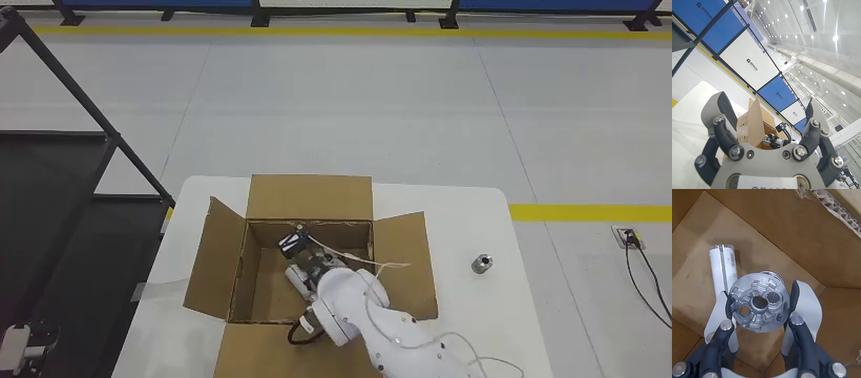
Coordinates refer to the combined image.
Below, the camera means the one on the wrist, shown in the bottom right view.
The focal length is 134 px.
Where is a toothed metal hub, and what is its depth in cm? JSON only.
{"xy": [758, 305], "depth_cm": 11.3}
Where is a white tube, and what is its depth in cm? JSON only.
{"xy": [723, 264], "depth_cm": 20.0}
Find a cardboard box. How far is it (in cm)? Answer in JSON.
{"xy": [813, 209], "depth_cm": 11.6}
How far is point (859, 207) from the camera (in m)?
0.105
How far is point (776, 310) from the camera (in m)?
0.111
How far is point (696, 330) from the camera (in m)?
0.243
